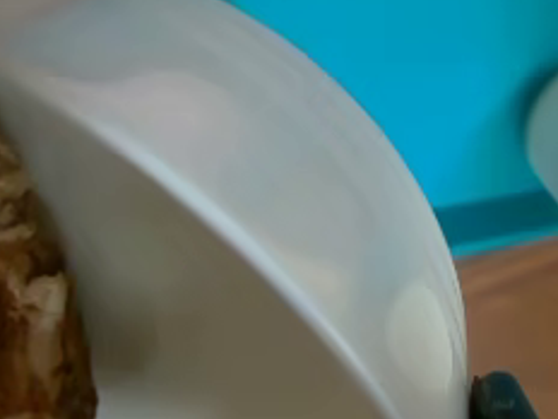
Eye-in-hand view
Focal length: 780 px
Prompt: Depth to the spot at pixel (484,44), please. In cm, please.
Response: 27.5 cm

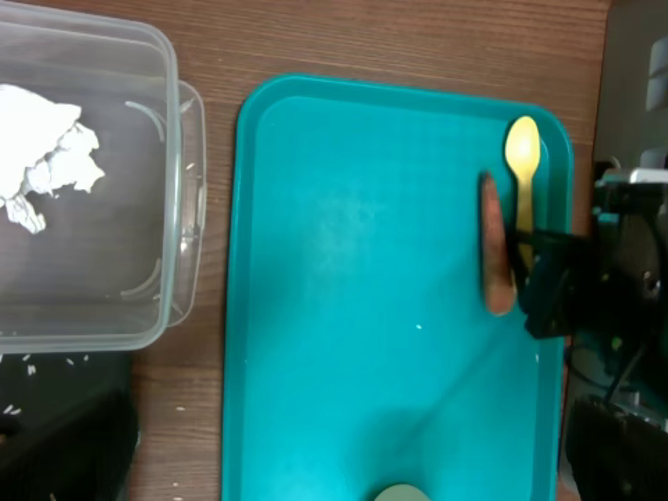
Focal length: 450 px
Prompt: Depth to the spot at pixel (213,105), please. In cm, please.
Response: 36.4 cm

